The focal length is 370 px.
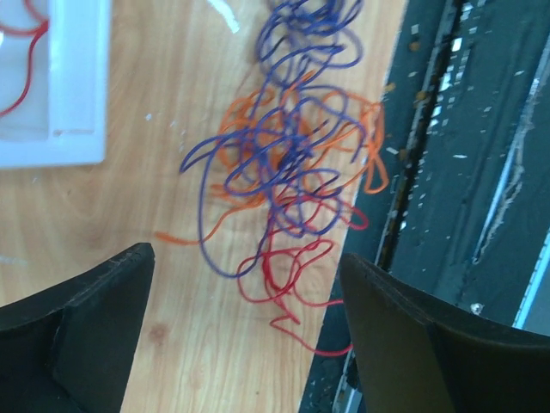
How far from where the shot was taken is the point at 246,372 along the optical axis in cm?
26.9

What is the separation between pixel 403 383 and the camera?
89 mm

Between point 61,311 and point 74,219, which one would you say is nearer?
point 61,311

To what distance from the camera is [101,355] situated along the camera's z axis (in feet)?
0.315

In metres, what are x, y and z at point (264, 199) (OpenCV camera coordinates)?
(-0.007, -0.005, 0.238)

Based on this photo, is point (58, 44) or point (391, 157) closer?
point (58, 44)

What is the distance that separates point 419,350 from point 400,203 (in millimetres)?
198

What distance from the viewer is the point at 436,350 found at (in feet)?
0.245

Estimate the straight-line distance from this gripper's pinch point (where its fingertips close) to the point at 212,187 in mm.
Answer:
92

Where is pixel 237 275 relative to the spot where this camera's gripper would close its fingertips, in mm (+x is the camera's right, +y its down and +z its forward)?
(-13, 26, 99)

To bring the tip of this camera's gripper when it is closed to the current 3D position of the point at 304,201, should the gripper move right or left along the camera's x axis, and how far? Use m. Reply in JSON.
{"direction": "right", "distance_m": 0.031}

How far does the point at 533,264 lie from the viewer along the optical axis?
11.57 inches

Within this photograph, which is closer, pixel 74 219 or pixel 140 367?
pixel 74 219

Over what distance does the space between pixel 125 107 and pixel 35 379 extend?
6.82 inches

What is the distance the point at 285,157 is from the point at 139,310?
0.428 feet

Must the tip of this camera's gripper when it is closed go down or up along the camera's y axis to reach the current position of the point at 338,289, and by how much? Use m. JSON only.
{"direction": "down", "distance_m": 0.040}

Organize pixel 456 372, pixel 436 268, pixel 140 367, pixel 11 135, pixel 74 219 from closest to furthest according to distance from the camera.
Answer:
pixel 456 372 → pixel 11 135 → pixel 74 219 → pixel 140 367 → pixel 436 268

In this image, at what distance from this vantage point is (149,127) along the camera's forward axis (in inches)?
8.40

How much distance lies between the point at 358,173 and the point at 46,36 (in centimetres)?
19.1

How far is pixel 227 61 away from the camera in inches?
8.43

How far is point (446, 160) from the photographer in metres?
0.262

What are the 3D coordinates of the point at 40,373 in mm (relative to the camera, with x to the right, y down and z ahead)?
(-45, 32, 67)

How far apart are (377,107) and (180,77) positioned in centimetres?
12.4

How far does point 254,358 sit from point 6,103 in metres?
0.226

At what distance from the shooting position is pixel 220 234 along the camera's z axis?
0.783ft

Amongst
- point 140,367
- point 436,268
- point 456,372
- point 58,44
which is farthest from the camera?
point 436,268

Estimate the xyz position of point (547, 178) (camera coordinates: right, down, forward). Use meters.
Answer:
(0.194, -0.020, 0.277)
